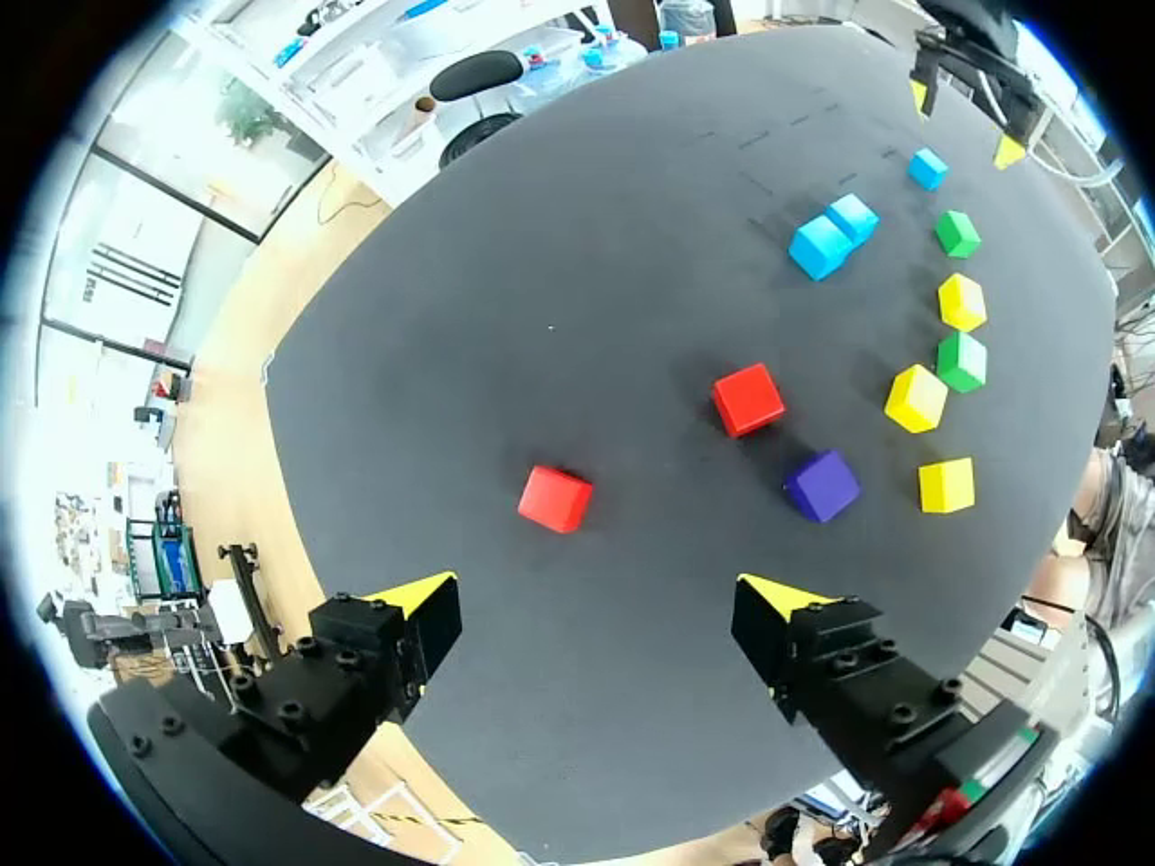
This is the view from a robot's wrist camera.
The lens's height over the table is 230 millimeters.
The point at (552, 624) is 0 millimeters above the table.
